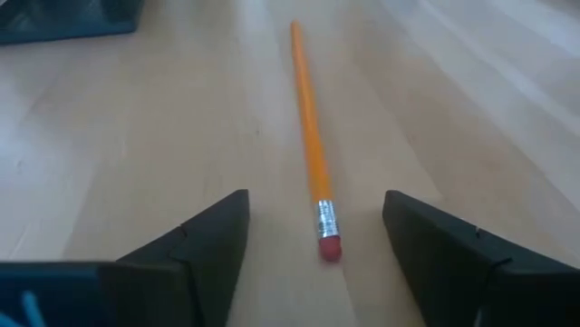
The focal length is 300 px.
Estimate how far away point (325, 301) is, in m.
0.086
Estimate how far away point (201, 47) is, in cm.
18.6
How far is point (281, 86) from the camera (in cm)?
15.8
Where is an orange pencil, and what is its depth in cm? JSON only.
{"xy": [329, 237], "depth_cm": 9.7}
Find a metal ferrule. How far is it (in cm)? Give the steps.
Pixel: (324, 208)
Edge pixels: (326, 199), (328, 236)
Size in the image = √((328 - 326)² + (236 - 199)²) = 37 px
True size ≈ 1.3 cm
Depth = focal length × true size / size in the image = 300 × 1.3 / 37 = 10.5 cm
